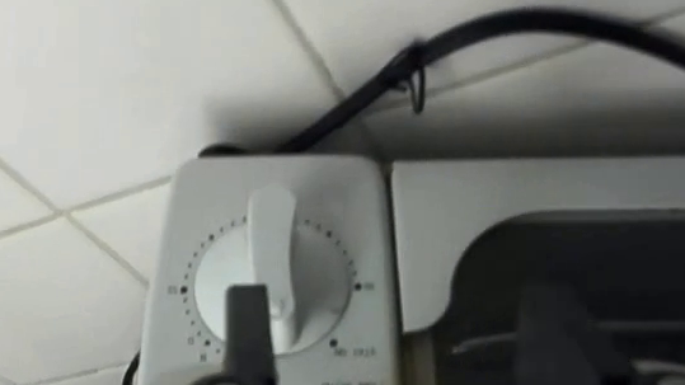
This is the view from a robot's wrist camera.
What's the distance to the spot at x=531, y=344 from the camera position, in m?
~0.17 m.
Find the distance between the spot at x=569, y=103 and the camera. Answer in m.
~0.28 m.
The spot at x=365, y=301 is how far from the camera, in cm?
~23 cm.
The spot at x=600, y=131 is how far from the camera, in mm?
~290 mm.
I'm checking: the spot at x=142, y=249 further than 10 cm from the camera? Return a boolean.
True
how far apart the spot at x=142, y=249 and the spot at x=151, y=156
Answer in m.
~0.05 m.
